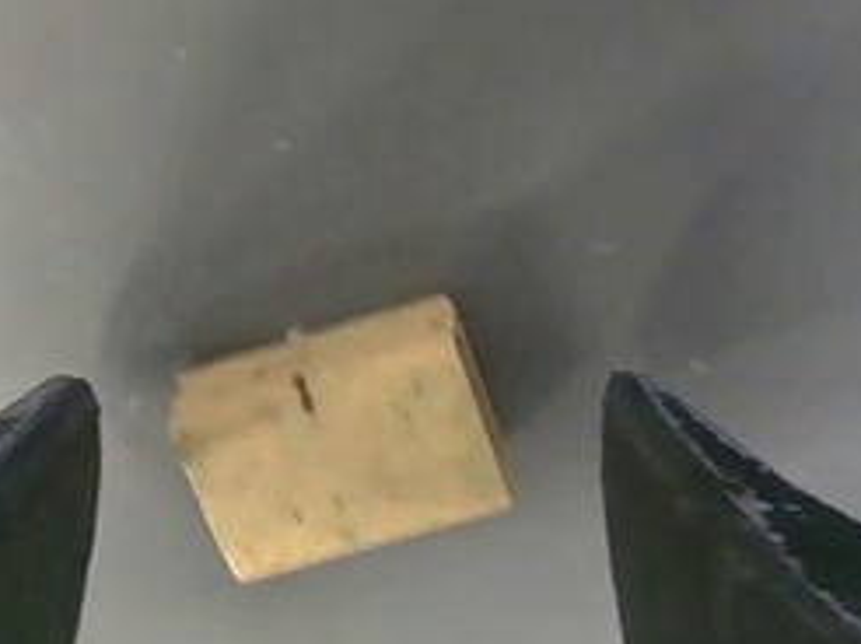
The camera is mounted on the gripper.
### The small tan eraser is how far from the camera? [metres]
0.144 m

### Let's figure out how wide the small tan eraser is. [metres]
0.032 m

